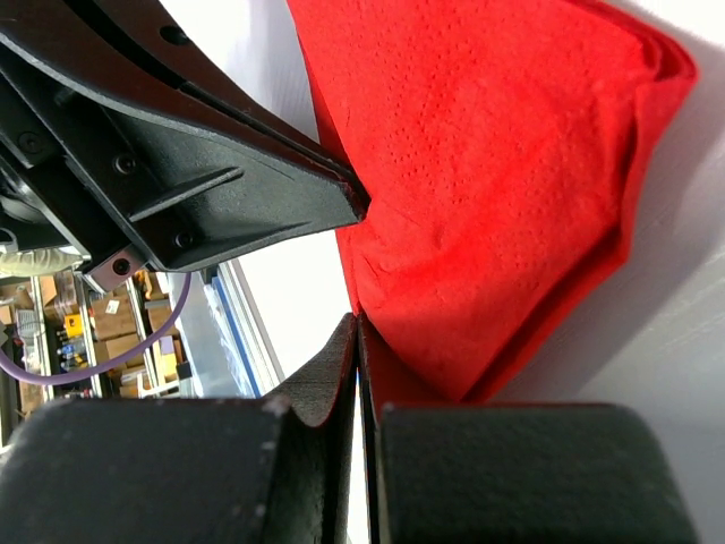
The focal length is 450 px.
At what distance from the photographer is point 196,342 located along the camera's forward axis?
63.3 cm

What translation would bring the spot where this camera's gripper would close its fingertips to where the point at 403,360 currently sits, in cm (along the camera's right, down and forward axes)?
(1.3, 0.4, -3.8)

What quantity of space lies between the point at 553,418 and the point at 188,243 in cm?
14.7

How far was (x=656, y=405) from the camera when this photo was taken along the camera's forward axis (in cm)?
7.2

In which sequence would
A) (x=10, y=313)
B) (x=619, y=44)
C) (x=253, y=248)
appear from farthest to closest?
(x=10, y=313) → (x=253, y=248) → (x=619, y=44)

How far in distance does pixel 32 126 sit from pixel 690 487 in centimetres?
18.1

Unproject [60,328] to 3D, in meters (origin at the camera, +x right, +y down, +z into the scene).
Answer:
(-2.651, 0.493, 3.833)

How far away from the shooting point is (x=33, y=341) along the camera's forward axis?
3.686 meters

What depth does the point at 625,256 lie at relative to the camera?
0.225 feet

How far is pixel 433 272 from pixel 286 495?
0.069 meters

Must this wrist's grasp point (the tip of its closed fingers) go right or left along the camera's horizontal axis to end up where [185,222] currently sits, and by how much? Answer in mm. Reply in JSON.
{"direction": "left", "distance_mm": 60}

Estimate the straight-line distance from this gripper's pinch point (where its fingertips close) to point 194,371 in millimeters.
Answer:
668

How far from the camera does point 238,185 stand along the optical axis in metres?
0.129

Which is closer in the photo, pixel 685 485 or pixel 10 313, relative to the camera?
pixel 685 485

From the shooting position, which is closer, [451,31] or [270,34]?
[451,31]

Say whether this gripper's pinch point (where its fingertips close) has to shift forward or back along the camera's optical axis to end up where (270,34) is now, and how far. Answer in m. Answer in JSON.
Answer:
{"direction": "forward", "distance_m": 0.029}

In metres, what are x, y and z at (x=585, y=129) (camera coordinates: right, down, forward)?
(0.034, -0.022, 0.067)

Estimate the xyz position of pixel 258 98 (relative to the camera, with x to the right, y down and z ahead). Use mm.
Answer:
(-49, -81, 205)

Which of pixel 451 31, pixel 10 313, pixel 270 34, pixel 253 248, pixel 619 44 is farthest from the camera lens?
pixel 10 313

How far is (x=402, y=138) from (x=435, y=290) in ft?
0.114

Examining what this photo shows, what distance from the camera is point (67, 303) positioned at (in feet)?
12.738

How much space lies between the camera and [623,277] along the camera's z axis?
0.237 ft

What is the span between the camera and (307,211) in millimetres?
123

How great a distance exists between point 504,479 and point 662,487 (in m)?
0.010

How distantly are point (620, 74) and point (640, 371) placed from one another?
0.154ft

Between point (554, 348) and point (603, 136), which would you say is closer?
point (603, 136)

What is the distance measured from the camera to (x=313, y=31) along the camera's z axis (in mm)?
118
